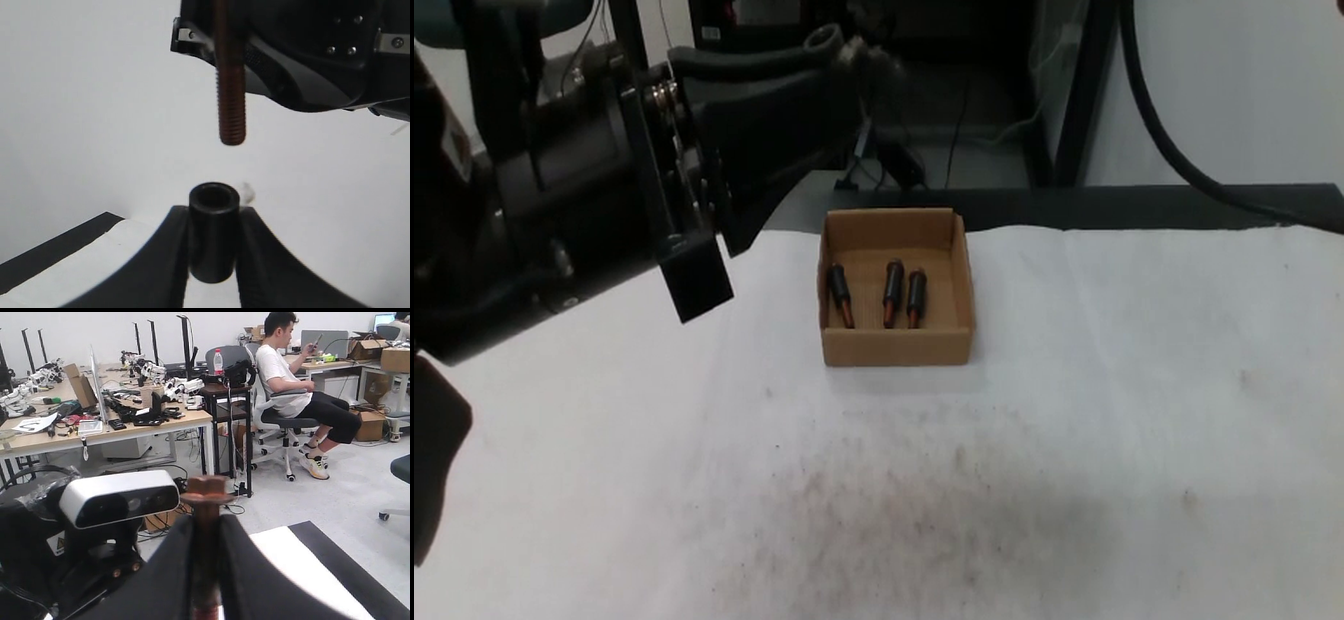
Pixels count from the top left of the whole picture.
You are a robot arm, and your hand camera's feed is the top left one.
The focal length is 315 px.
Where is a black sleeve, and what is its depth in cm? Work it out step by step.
Location: (215, 243)
Opposite edges: (214, 182), (214, 283)
Span in pixels = 283 - 182 = 101 px
Actual span ≈ 3.5 cm
Depth = focal length · actual span / span in pixels = 315 · 3.5 / 101 = 10.9 cm
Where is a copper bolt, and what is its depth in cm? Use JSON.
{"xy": [230, 96], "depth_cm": 11.2}
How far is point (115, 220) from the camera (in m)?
0.826
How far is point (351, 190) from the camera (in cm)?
60.0
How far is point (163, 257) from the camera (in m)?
0.080
